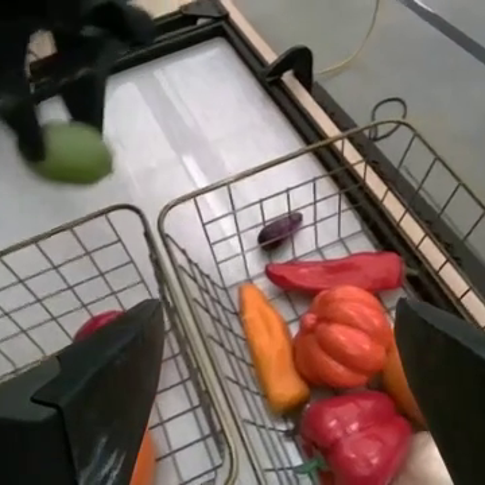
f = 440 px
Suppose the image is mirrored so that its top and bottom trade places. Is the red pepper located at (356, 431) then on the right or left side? right
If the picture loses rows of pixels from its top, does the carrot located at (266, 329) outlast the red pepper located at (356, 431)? no
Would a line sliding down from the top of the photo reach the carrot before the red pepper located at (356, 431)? yes
